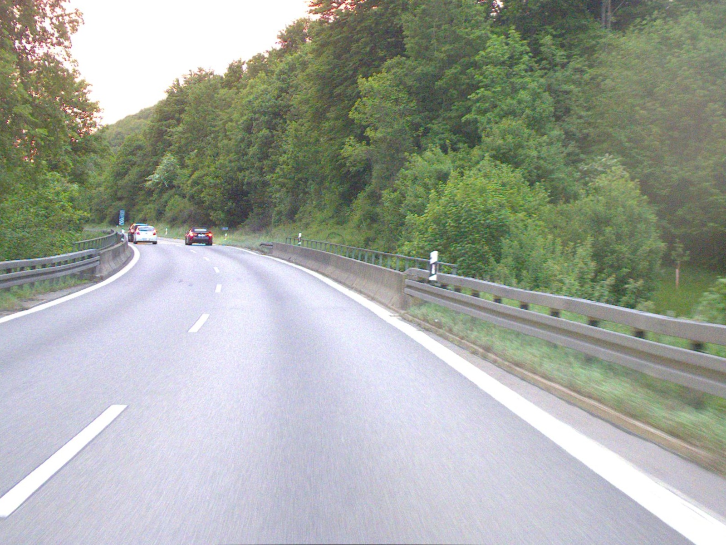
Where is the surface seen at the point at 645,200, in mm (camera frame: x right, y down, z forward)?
(13056, -3284, 71920)

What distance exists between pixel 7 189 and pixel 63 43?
10341 millimetres

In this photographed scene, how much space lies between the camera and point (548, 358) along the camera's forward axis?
1827cm

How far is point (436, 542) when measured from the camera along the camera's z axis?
8.17 metres

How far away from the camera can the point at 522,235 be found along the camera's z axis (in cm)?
6663

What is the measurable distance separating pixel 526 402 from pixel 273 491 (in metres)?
6.31

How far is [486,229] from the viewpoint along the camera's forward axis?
6622 cm

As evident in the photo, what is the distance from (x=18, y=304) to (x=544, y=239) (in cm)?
3422

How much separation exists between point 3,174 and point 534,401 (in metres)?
47.6

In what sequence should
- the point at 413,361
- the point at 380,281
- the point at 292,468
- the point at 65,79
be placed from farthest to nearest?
1. the point at 65,79
2. the point at 380,281
3. the point at 413,361
4. the point at 292,468

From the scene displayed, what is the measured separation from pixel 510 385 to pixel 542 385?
1.19 ft

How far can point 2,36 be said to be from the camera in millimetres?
52147

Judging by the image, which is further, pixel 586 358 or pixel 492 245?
pixel 492 245

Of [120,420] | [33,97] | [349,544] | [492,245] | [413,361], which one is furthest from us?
[492,245]

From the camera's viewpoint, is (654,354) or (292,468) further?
(654,354)

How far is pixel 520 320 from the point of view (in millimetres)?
21090

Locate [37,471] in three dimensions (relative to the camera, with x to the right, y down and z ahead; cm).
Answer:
(-220, 134, 1052)

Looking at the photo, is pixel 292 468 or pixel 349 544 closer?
pixel 349 544

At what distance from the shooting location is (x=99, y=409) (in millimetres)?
14527

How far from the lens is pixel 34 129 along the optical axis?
60364mm

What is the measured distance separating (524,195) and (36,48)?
22052mm

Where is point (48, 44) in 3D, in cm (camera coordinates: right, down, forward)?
(-1210, -871, 5963)

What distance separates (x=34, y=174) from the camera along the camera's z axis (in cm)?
5782
